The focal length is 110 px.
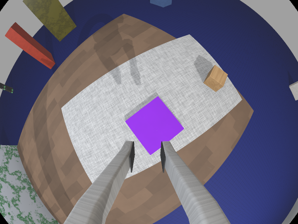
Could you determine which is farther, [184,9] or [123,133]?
[184,9]

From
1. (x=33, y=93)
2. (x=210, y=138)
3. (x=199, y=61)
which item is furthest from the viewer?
(x=33, y=93)

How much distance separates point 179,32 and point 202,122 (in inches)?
47.93

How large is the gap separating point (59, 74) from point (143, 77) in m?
0.282

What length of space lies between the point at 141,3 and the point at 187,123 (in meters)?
1.982

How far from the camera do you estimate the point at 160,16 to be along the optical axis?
1062 millimetres

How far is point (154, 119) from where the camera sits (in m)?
0.211

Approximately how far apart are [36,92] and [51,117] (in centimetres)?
158.8

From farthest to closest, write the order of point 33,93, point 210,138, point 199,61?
point 33,93
point 199,61
point 210,138

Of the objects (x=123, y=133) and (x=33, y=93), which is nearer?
(x=123, y=133)

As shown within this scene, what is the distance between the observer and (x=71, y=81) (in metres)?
0.254

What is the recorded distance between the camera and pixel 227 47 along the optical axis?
93.0 cm

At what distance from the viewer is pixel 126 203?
19.0cm

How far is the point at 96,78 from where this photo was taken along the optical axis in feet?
0.812

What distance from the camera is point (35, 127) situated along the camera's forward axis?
239 mm

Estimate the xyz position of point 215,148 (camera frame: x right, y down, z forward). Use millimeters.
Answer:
(142, 77, 201)

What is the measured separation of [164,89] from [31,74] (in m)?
2.414

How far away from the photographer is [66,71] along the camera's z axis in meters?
0.263

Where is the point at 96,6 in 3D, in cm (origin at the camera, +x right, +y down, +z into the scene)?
(-101.0, -203.9, 128.7)

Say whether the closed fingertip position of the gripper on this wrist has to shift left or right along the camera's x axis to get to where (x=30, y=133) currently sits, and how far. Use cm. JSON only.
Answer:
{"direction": "left", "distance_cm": 44.0}

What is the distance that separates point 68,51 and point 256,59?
2529 millimetres

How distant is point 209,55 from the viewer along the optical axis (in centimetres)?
24.0

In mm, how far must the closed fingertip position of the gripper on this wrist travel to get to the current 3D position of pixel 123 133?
110

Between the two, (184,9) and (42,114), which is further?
(184,9)

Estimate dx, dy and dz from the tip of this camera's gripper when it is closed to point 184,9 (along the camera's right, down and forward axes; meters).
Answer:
(0.528, -1.546, 0.969)

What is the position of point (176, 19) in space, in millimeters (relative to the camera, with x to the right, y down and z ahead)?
(346, -1157, 1039)
